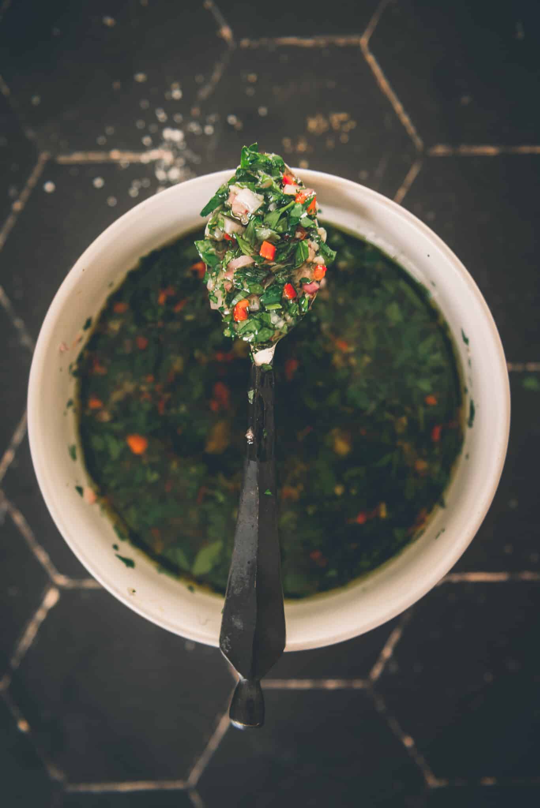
In terms of depth, which comes first from the camera: the spoon near (260,313) or the white ceramic bowl?
spoon
the depth at the surface at (212,615), in centimeters? Digits only.
22.7
How far is the surface at (94,373) from me, looking through this camera, in centimeters? Digits only.
23.3
